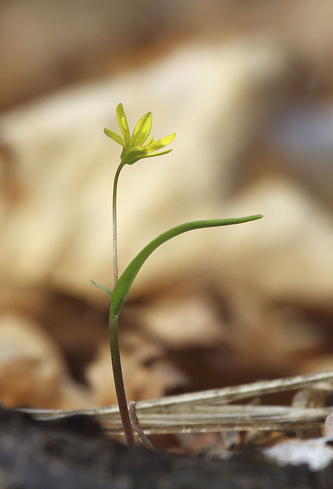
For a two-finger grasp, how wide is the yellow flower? ~2.2 centimeters
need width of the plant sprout ~4.8 centimeters
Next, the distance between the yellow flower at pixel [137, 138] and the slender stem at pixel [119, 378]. ~7.9 centimeters
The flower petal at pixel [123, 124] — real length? ~1.4 centimeters
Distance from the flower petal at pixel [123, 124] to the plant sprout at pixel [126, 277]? ~5.2 centimeters
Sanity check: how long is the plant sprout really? ~10.7 centimeters
